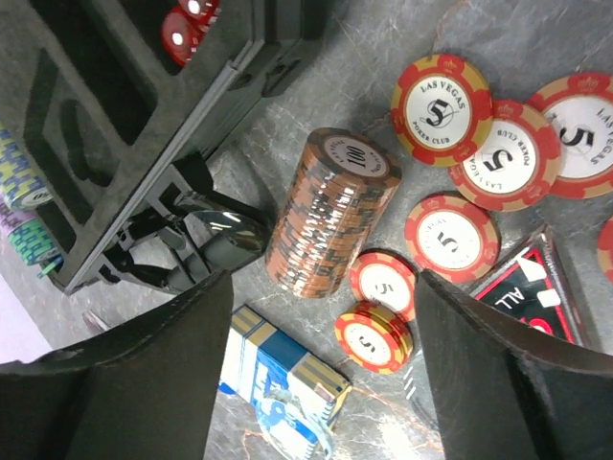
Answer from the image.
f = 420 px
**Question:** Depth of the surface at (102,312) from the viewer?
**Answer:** ~47.2 centimetres

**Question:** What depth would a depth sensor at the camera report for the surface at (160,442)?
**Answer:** ~8.5 centimetres

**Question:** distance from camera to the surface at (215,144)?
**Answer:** ~19.8 centimetres

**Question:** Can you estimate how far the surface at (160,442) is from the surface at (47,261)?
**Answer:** ~29.6 centimetres

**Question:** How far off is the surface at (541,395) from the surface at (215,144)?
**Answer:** ~17.2 centimetres

